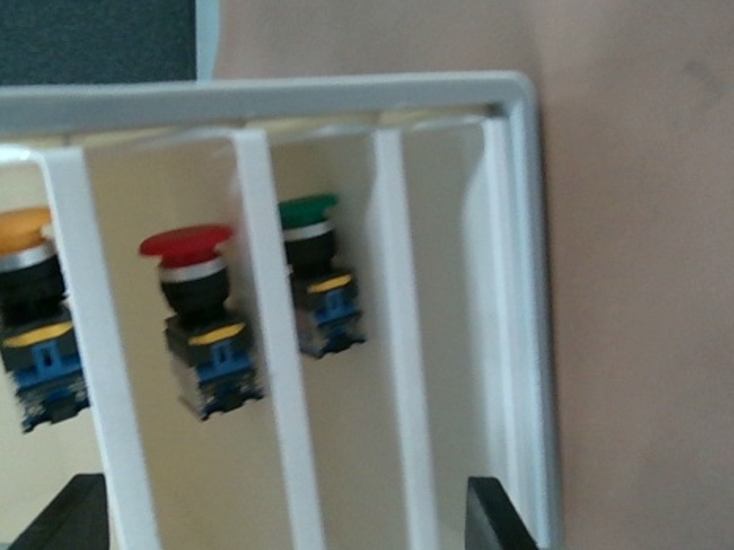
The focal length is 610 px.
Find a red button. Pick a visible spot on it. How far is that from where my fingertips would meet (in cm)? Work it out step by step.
Where the fingertips would meet: at (287, 510), depth ≈ 16.4 cm
Red button: at (189, 245), depth ≈ 24.2 cm
Ahead = object depth - fingertip depth = 24.2 - 16.4 = 7.8 cm
Right of the fingertips ≈ -4.4 cm
Down from the fingertips ≈ -7.6 cm
Straight-line distance = √(ahead² + right² + down²) = √(7.8² + (-4.4)² + (-7.6)²) = 11.7 cm
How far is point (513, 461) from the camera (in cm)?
32.5
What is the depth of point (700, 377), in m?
0.252
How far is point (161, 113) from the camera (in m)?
0.206
